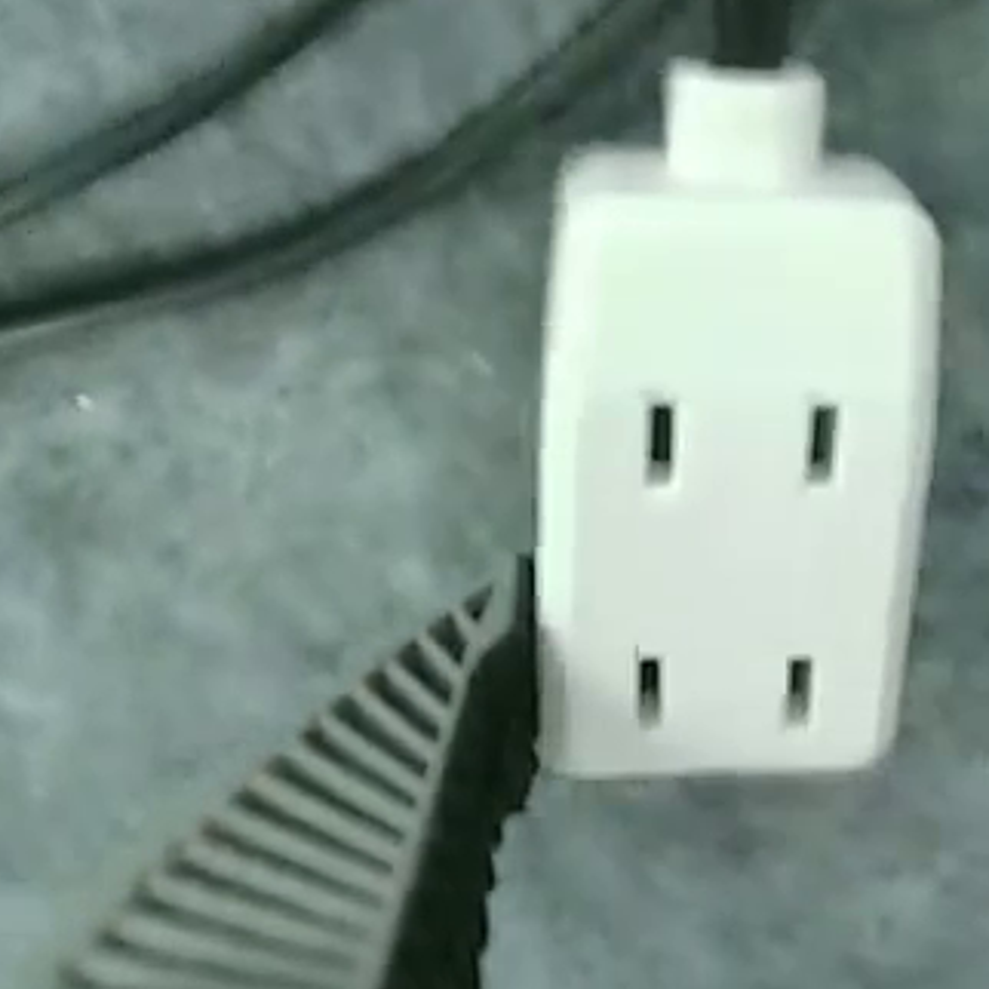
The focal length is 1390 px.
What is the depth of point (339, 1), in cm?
9.8
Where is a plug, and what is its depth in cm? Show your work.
Pixel: (744, 281)
Endpoints: (541, 417), (931, 430)
Size in pixels = √((931 − 541)² + (430 − 417)²) = 390 px
Physical size ≈ 2.7 cm
Depth = focal length × physical size / size in pixels = 1390 × 2.7 / 390 = 9.6 cm
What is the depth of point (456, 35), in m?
0.100
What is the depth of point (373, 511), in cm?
11.8
